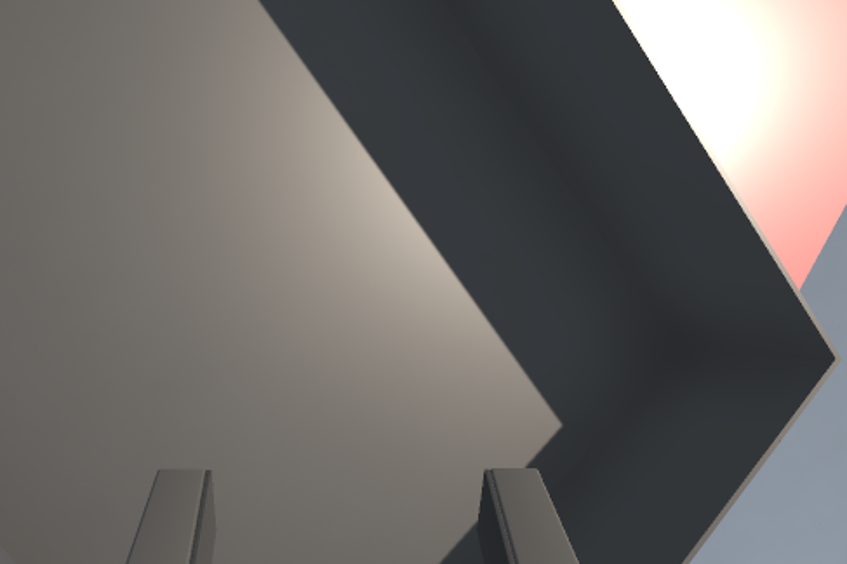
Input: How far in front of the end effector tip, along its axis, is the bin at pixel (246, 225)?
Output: approximately 171 mm
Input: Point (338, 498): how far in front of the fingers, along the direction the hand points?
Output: approximately 132 mm
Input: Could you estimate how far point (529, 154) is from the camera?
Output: approximately 320 mm
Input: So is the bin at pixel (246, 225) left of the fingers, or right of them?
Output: left
